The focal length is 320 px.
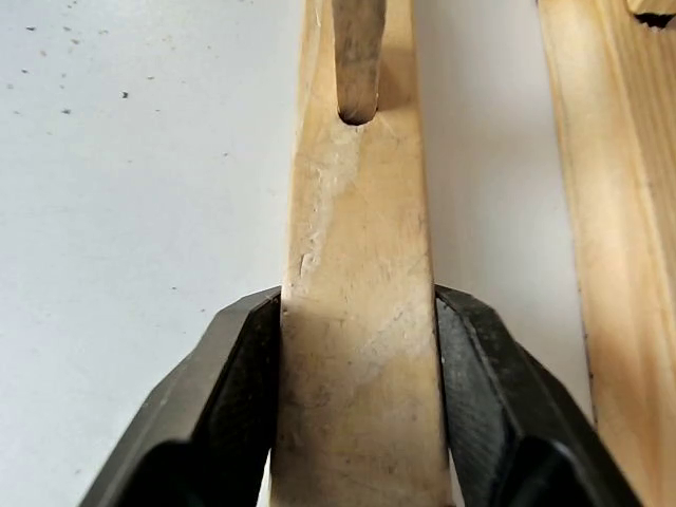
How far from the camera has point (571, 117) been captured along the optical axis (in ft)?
0.442

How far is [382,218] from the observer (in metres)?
0.086

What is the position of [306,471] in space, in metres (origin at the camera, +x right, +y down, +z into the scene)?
(-0.009, 0.044, 0.072)

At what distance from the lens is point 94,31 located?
0.410ft

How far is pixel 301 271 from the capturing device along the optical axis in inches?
3.34

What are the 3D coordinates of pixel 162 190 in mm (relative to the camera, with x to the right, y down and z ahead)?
(-66, -29, 113)

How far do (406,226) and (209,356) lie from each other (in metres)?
0.056

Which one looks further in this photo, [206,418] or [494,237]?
[494,237]

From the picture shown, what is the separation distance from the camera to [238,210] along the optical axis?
114 mm

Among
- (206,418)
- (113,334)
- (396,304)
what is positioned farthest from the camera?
(113,334)

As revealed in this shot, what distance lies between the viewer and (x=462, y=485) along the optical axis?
0.069 m

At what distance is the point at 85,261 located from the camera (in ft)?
0.347

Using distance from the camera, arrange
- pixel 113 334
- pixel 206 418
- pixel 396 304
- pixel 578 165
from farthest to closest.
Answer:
1. pixel 578 165
2. pixel 113 334
3. pixel 396 304
4. pixel 206 418

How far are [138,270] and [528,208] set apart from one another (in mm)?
147

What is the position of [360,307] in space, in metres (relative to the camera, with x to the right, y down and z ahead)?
(0.003, 0.009, 0.081)

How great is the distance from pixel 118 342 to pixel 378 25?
4.50 inches

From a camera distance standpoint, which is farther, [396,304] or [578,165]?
[578,165]

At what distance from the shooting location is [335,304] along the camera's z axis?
0.082 meters

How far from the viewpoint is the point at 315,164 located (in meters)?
0.091

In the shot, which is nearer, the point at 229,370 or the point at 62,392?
the point at 229,370

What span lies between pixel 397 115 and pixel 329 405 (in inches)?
3.18

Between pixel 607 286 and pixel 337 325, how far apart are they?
0.338 ft
